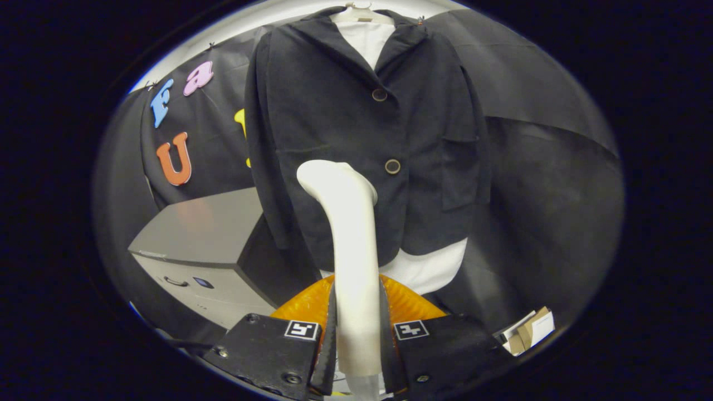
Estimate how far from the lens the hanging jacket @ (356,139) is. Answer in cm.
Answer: 22.0cm
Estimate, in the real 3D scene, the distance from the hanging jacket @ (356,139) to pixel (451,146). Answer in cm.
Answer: 15.4cm
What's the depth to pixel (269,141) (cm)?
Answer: 21.9cm
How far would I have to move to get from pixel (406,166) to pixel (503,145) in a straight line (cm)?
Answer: 45.2cm
